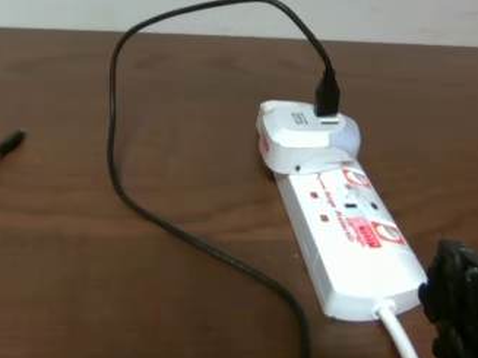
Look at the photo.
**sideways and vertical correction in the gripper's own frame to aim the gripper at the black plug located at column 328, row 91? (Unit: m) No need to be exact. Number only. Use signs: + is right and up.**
[+0.10, -0.05]

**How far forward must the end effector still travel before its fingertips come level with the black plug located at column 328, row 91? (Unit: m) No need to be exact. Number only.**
0.25

